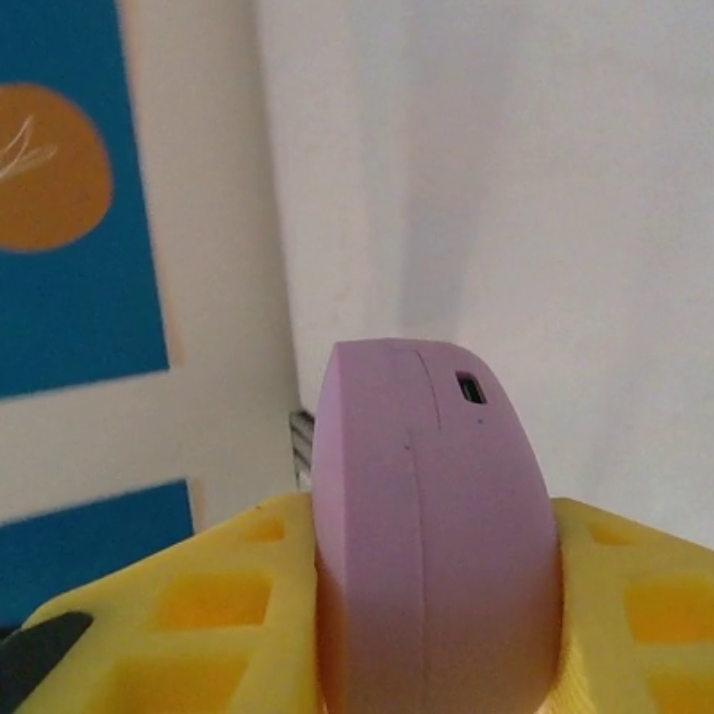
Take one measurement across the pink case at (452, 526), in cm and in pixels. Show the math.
Real size ≈ 2.6 cm
Edge pixels: (317, 531), (554, 523)
Size in pixels = sqrt((554 - 317)^2 + (531 - 523)^2) = 237 px
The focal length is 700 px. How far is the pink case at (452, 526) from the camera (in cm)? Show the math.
Depth = focal length * real size / size in pixels = 700 * 2.6 / 237 = 7.7 cm
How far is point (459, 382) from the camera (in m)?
0.096
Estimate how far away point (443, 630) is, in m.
0.072
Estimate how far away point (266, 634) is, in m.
0.060
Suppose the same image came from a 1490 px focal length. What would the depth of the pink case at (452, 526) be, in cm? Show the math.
Depth = focal length * real size / size in pixels = 1490 * 2.6 / 237 = 16.3 cm
